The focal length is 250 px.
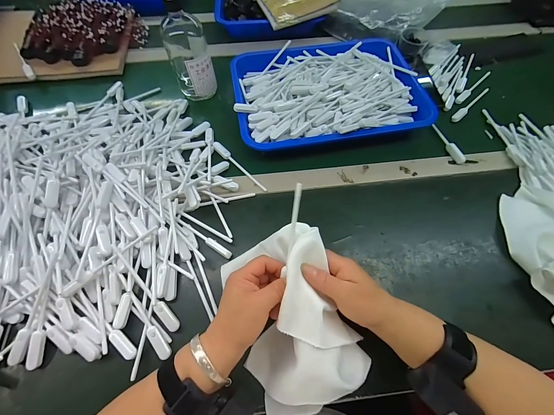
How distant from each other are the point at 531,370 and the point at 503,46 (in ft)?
2.420

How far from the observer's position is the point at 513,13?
0.721m

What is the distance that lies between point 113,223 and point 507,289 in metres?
0.580

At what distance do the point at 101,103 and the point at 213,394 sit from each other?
562 mm

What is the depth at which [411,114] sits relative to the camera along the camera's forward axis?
51.0 centimetres

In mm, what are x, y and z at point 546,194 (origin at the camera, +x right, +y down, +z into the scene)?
(453, -22, 422)

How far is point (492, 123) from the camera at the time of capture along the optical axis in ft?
1.632

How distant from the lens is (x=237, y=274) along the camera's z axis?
28.5 cm

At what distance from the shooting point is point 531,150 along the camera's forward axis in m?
0.454

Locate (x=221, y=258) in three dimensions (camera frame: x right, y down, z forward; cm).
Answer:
(-8.5, 7.9, 38.6)

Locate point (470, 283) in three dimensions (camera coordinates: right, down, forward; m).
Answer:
(0.283, 0.111, 0.367)

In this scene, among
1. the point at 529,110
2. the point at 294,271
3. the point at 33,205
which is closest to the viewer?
the point at 294,271

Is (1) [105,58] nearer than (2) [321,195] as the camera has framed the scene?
No

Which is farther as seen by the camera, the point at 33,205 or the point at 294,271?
the point at 33,205

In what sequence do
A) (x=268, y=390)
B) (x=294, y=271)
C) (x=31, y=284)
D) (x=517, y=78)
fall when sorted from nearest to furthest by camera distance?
(x=294, y=271) → (x=268, y=390) → (x=31, y=284) → (x=517, y=78)

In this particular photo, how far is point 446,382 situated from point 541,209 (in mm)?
350

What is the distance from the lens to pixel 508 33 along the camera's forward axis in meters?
0.644

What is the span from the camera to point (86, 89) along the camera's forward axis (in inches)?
21.97

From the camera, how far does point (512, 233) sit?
0.385 m

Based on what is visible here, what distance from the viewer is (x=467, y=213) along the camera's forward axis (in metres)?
0.420

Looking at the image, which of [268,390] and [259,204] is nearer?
[268,390]

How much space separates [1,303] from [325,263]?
427mm

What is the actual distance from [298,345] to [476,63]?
74.5cm
